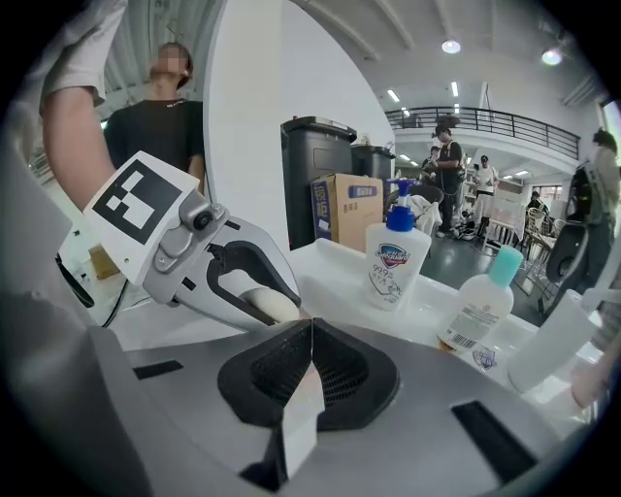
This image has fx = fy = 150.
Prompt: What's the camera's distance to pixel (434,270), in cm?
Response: 108.2 cm

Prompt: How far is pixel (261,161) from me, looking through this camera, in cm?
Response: 44.0 cm

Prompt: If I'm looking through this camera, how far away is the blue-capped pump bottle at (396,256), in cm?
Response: 15.4 cm

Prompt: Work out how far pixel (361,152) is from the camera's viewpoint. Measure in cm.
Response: 120.8 cm

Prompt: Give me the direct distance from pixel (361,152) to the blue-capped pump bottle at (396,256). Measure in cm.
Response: 143.5 cm

